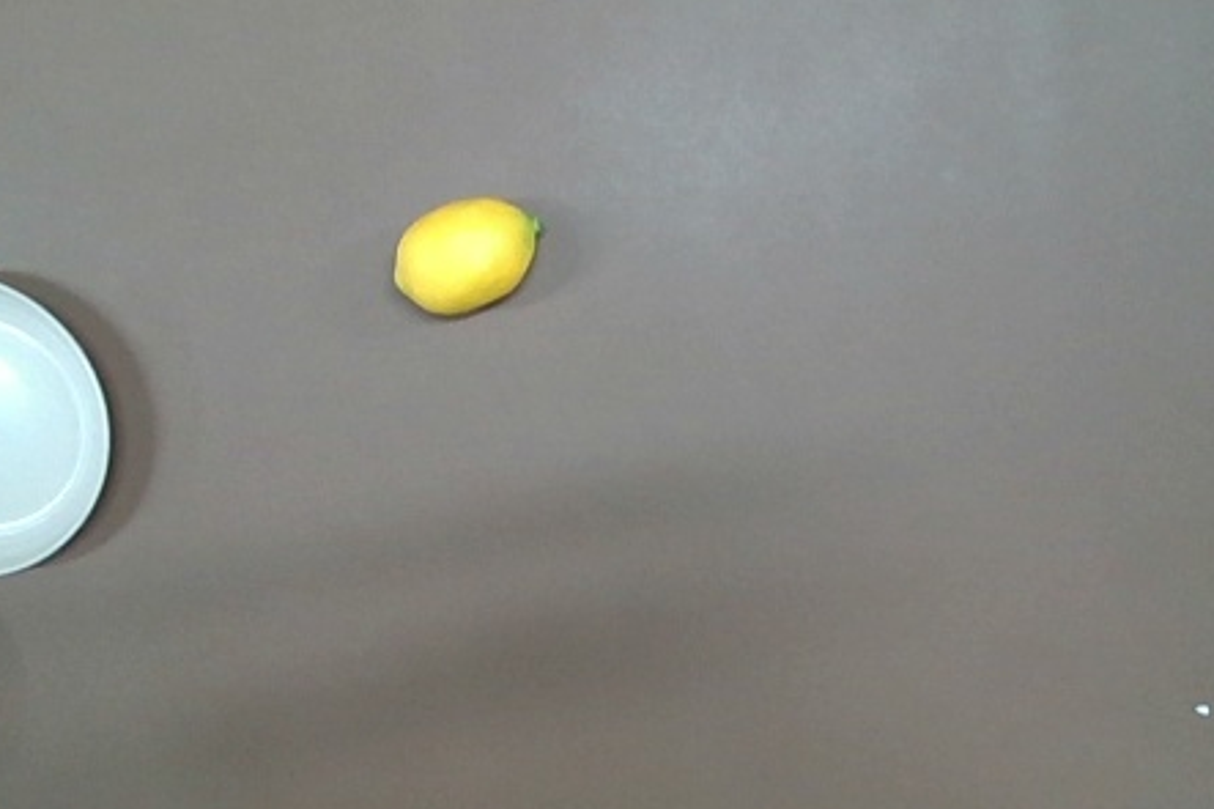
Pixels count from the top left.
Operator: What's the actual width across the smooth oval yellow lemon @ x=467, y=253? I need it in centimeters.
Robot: 7.9 cm
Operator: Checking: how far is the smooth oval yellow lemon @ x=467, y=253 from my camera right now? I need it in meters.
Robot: 0.618 m
